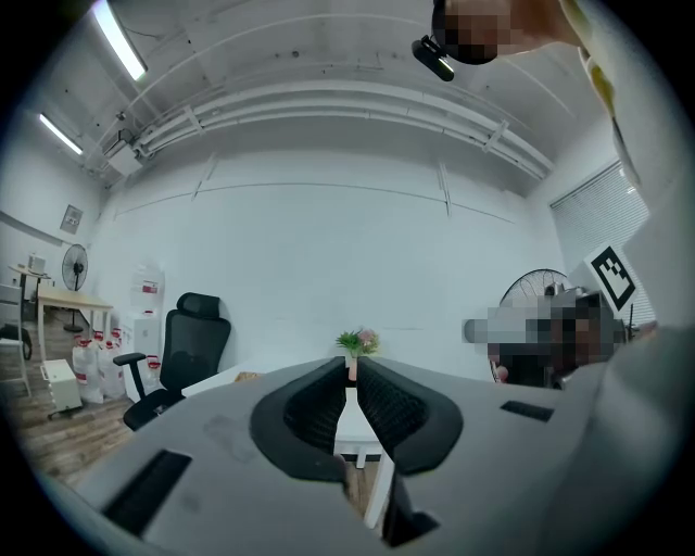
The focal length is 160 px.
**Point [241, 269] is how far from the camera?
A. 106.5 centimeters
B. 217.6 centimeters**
A.

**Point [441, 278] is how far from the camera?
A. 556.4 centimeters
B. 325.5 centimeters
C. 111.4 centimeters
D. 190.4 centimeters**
C.

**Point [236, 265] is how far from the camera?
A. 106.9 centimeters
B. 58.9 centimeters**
A.

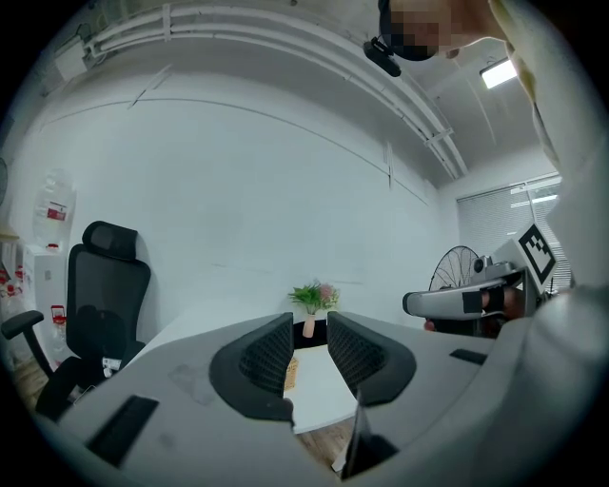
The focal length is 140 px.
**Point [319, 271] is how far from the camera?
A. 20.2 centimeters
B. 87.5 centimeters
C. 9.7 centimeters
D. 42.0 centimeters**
B.

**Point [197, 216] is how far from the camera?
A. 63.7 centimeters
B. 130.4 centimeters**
A.

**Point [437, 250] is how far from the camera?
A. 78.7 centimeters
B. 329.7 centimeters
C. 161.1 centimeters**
C.

